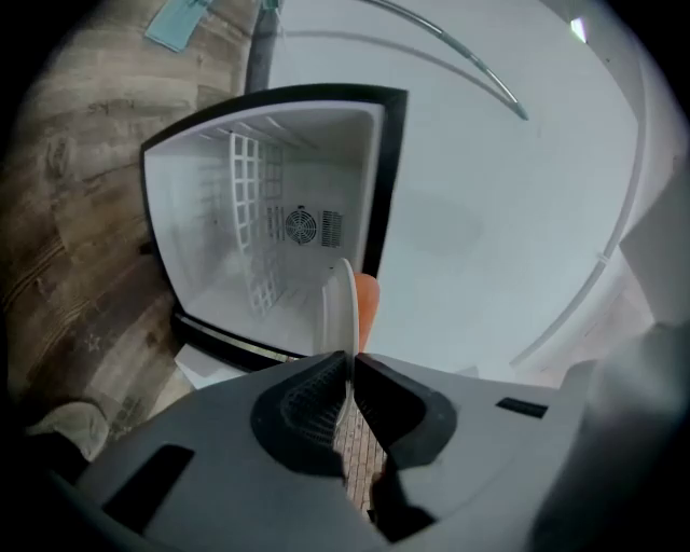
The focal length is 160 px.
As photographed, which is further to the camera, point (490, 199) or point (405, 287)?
point (405, 287)

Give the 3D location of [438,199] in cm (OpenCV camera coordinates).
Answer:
(30.1, -24.4, 46.3)

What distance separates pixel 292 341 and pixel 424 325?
751mm

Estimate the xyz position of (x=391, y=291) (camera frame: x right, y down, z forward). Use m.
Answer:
(0.204, 0.076, 0.705)

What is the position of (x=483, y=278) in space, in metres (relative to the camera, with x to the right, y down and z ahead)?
(0.618, 0.019, 0.606)

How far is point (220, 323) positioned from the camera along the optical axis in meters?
0.309

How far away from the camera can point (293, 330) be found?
0.329 m

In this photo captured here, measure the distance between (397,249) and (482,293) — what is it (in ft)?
1.675

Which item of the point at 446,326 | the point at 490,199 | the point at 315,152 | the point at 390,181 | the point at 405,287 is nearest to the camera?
the point at 390,181

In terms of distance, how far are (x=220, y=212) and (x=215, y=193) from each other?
0.177ft

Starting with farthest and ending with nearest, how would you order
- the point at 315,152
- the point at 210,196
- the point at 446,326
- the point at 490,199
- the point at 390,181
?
the point at 446,326 → the point at 490,199 → the point at 210,196 → the point at 315,152 → the point at 390,181

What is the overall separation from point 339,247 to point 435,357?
1.132m

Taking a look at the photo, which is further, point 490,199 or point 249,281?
point 490,199

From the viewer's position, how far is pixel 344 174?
0.309 meters

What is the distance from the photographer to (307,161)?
0.296m

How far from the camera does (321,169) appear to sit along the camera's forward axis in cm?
30.6

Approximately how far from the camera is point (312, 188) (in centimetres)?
33.0

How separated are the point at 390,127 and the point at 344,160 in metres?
0.204

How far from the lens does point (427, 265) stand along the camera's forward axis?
23.95 inches

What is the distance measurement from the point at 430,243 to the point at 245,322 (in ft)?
2.049

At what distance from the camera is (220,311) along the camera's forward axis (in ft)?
1.097

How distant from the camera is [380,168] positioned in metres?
0.139

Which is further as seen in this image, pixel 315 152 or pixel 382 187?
pixel 315 152
